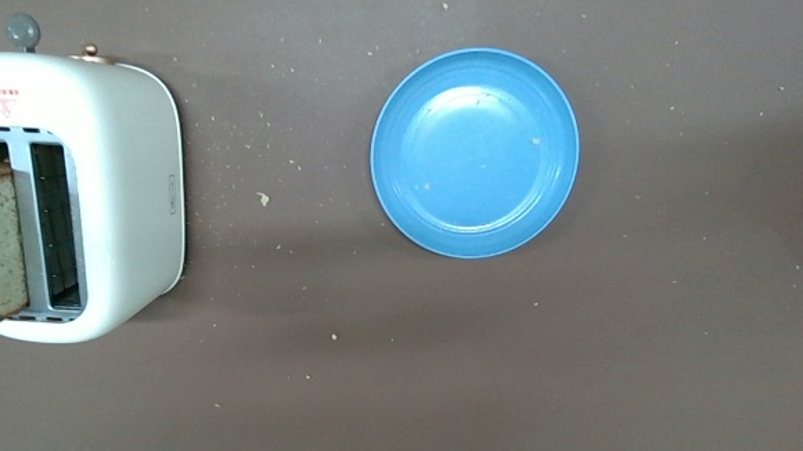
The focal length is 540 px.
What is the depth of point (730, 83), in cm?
51.0
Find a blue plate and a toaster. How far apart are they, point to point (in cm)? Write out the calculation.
Blue plate: pixel (475, 139), depth ≈ 52.4 cm
Toaster: pixel (85, 126), depth ≈ 38.3 cm
Difference across the image ≈ 31.1 cm
Depth difference = 52.4 - 38.3 = 14.1 cm
Straight-line distance = √(difference across the image² + depth difference²) = √(31.1² + 14.1²) = 34.1 cm
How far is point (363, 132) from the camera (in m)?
0.53
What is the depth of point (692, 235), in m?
0.55
